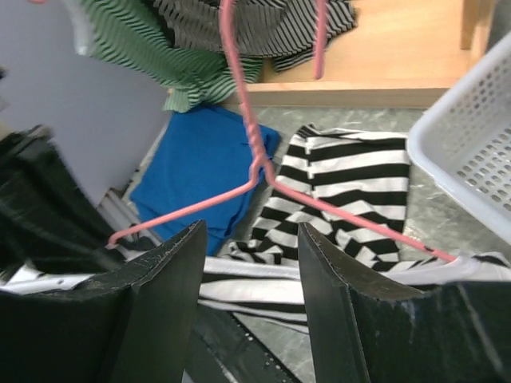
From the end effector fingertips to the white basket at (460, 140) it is 35.4 centimetres.
